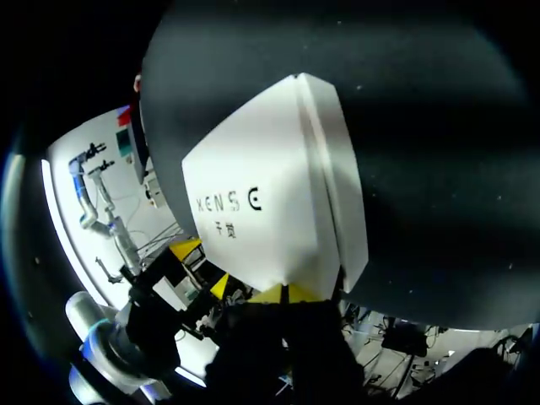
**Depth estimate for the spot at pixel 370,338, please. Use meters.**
approximately 0.810 meters

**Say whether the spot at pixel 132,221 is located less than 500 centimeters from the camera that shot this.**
yes

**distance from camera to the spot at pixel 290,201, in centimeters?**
approximately 8.1 centimeters

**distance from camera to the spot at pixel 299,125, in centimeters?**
approximately 7.3 centimeters

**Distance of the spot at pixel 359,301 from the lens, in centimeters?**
approximately 17.5 centimeters

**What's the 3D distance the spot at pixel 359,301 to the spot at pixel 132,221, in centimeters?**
approximately 324.3 centimeters

